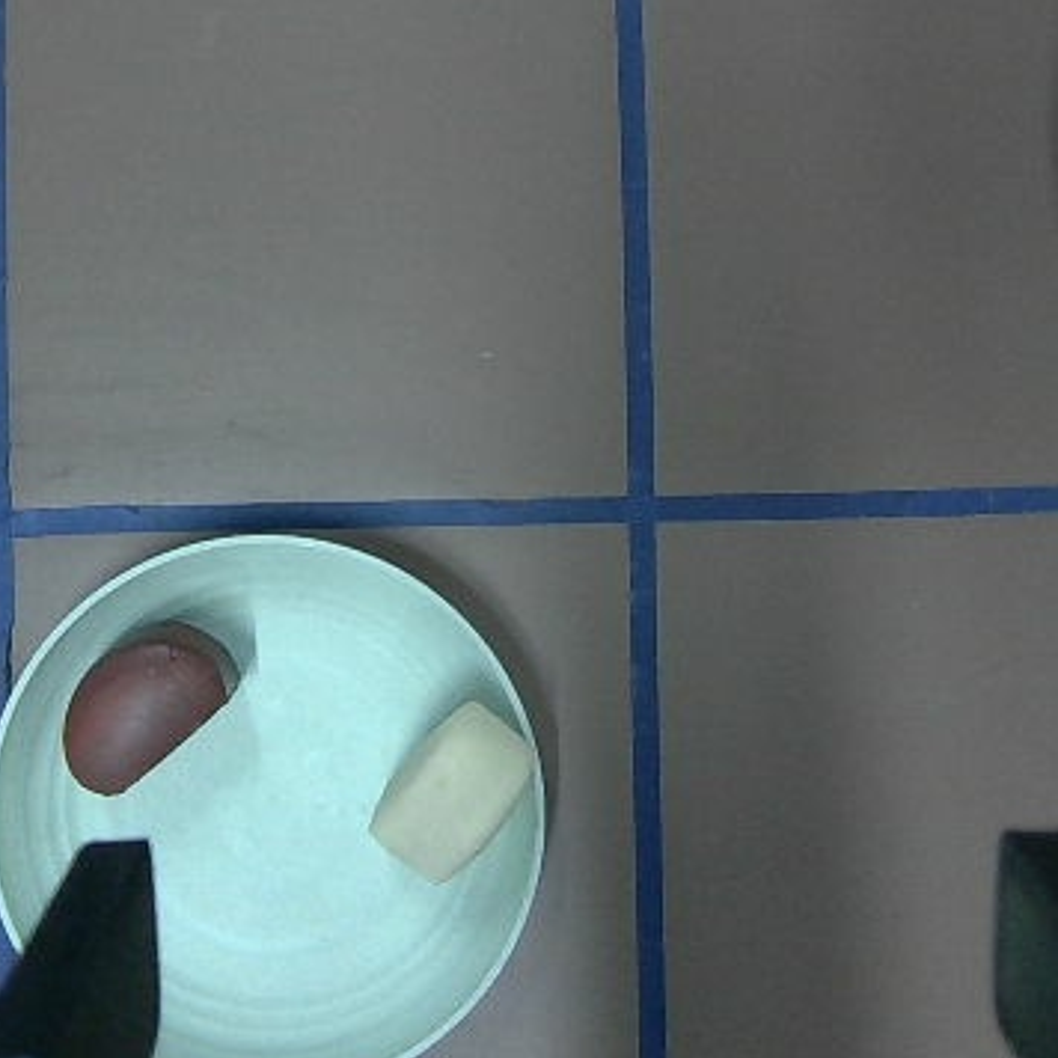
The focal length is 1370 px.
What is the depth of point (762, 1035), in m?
0.51
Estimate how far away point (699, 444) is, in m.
0.52
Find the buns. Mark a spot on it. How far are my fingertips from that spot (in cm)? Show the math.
Where the fingertips would meet: at (566, 869), depth ≈ 16.0 cm
Buns: at (147, 705), depth ≈ 47.5 cm
Forward = object depth − fingertip depth = 47.5 − 16.0 = 31.5 cm
Right of the fingertips ≈ -12.1 cm
Down from the fingertips ≈ 5.8 cm
Straight-line distance = √(forward² + right² + down²) = √(31.5² + (-12.1)² + 5.8²) = 34.2 cm
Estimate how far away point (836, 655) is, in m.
0.52
